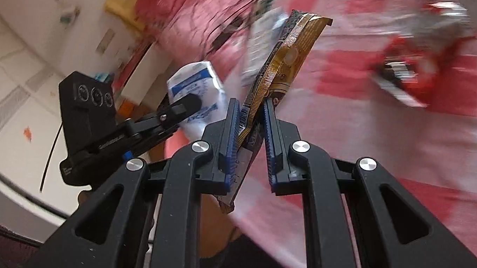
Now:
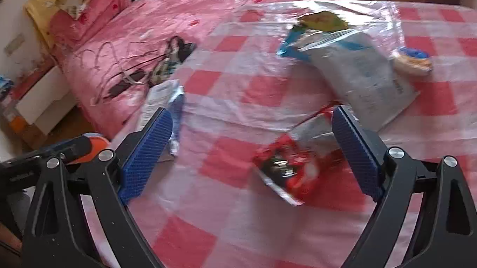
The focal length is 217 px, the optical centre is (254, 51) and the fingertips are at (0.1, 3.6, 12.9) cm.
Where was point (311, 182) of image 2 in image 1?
[430, 80]
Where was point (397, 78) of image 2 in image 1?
out of view
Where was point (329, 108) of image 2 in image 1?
[433, 3]
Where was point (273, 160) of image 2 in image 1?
[389, 62]
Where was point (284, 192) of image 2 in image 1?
[403, 95]
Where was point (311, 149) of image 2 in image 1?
[426, 45]
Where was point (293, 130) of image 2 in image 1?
[403, 30]
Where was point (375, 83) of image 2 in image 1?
out of view
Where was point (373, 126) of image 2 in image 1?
[476, 19]
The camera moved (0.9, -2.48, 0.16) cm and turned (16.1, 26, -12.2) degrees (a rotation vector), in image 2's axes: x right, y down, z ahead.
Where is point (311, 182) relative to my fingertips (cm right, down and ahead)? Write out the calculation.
Match in image 1: (430, 80)
Lens distortion: too large to triangulate
Depth ≈ 14.6 cm
Right of the camera ≈ 4.6 cm
Down from the camera ≈ 10.5 cm
Offset = (right, down, depth) - fingertips = (4.6, 10.5, 14.6) - (0.1, 3.6, 12.9) = (4.5, 6.9, 1.7) cm
Between the fingers? no
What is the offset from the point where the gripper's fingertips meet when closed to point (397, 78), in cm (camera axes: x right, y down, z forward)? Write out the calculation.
Match in image 1: out of view, so can't triangulate
Depth ≈ 21.1 cm
Right of the camera ≈ 16.6 cm
Down from the camera ≈ 3.1 cm
Offset = (right, down, depth) - fingertips = (16.6, 3.1, 21.1) - (0.1, 3.6, 12.9) = (16.5, -0.5, 8.2) cm
Between the fingers? no
